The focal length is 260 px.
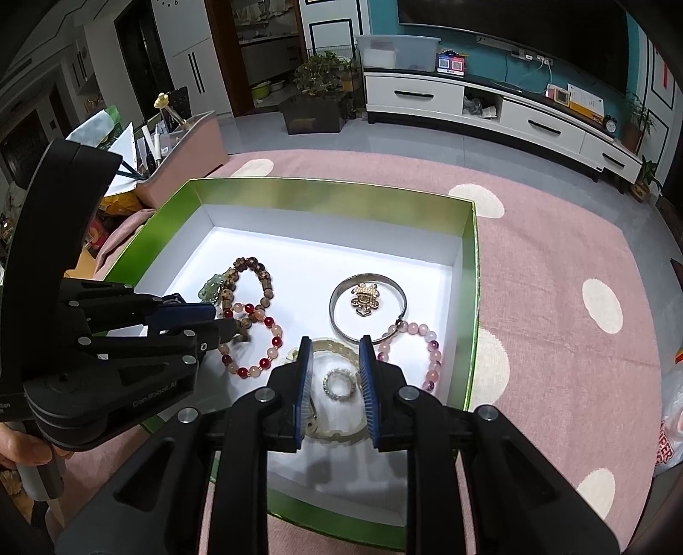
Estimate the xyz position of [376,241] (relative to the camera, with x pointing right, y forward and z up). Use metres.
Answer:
(0.034, 0.229, 0.031)

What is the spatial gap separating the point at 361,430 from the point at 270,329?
10.6 cm

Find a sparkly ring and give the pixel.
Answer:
(339, 384)

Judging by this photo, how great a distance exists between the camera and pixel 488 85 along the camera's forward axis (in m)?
1.005

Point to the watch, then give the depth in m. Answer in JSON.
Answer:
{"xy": [337, 346], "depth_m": 0.173}

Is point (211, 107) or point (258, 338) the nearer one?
point (258, 338)

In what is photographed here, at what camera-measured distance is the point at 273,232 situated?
265 millimetres

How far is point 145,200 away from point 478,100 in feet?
5.738

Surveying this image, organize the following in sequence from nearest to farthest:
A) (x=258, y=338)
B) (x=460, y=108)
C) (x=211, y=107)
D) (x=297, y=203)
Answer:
(x=258, y=338), (x=297, y=203), (x=460, y=108), (x=211, y=107)

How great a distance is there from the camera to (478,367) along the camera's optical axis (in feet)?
0.545

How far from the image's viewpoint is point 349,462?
0.137 meters

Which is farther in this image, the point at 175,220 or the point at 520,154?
the point at 520,154

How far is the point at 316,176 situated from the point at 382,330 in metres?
0.237

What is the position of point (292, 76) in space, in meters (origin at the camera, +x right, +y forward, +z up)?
(-0.622, 2.766, 2.725)

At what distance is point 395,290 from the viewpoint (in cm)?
21.4

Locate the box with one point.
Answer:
(469, 273)

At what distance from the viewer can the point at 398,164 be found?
13.20 inches

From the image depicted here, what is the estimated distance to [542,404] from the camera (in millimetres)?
136

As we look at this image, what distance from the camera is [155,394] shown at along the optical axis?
82 millimetres

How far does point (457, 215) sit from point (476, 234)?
3.8cm
